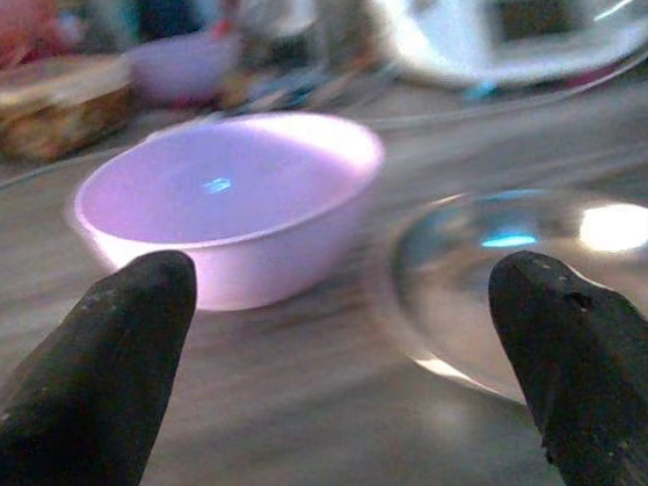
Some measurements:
**Question:** Find a lilac bowl and give the pixel.
**Answer:** (231,203)

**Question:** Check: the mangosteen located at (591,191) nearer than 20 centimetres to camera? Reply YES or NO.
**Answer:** mangosteen not visible

